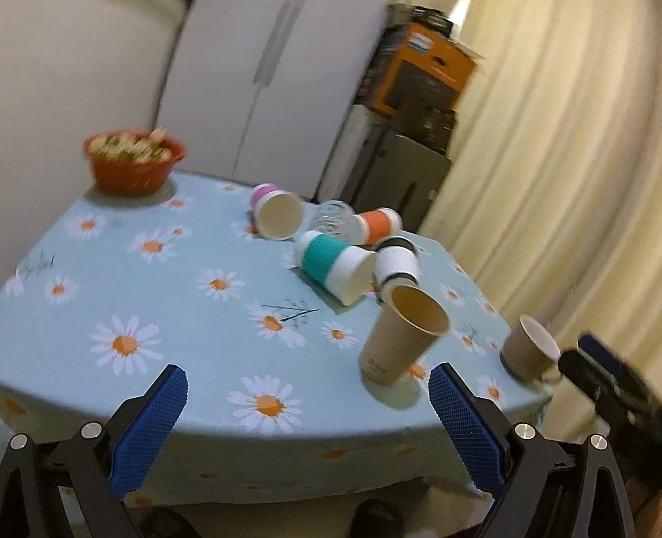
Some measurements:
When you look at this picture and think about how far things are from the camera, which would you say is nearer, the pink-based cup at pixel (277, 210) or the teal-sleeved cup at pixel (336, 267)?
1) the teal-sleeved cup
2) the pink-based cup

1

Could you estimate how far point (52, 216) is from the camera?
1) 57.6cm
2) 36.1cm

1

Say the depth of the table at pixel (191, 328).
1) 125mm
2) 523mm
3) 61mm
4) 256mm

4

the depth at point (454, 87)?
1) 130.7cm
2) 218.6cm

1

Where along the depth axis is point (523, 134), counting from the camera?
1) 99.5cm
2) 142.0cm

1

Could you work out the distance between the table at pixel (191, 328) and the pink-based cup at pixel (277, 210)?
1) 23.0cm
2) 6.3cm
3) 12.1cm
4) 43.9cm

1

